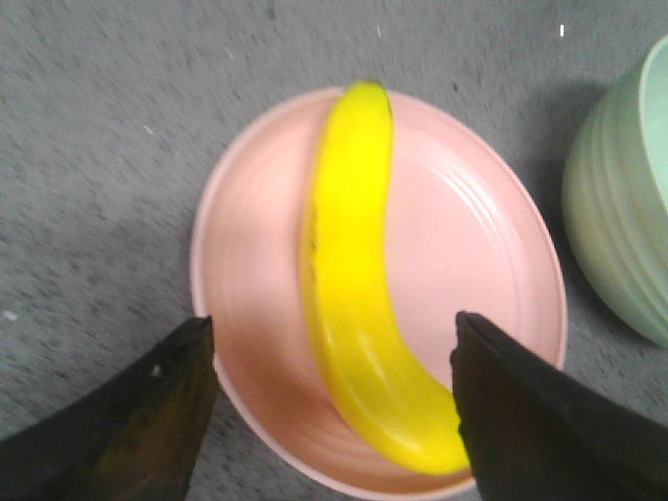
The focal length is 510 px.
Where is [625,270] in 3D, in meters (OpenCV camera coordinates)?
(0.143, 0.020, 0.255)

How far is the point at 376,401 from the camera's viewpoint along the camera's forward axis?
0.200 meters

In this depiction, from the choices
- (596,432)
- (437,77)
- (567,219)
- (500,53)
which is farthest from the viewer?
(500,53)

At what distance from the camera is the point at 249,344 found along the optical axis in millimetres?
217

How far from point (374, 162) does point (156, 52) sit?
0.120 m

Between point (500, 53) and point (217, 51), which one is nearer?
point (217, 51)

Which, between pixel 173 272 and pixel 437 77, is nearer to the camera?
pixel 173 272

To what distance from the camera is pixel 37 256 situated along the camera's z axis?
0.204m

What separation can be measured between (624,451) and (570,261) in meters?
0.280

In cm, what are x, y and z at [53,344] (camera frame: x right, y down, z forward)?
(-10.6, 4.4, 19.7)

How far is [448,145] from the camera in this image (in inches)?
11.09

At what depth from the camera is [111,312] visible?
20.8 cm

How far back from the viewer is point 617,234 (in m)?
0.254

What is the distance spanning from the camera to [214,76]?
10.31 inches

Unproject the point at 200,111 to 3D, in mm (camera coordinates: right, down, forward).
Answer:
(-65, -58, 252)

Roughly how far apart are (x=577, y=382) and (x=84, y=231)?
19.5 centimetres

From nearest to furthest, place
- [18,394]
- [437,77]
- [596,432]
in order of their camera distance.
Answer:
1. [596,432]
2. [18,394]
3. [437,77]

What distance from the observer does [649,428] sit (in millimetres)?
69

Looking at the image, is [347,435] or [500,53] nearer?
[347,435]

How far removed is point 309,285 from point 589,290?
20.0cm

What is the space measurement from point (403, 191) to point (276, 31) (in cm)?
11.4

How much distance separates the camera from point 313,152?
0.249 meters

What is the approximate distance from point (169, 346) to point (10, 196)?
0.494 feet
